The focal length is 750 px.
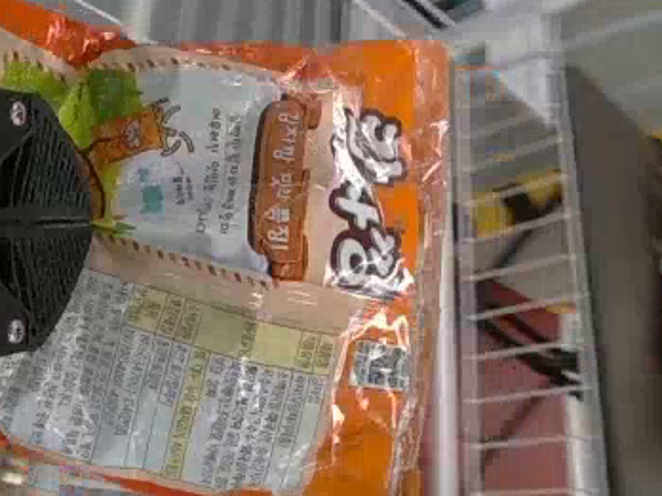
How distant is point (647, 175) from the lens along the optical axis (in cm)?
144.2

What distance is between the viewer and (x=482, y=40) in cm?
54.7

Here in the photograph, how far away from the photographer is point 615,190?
4.302 feet

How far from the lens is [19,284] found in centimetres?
14.7

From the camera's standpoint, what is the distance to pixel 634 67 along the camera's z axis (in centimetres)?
175.2

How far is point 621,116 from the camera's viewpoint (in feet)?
4.72

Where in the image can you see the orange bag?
(276, 373)
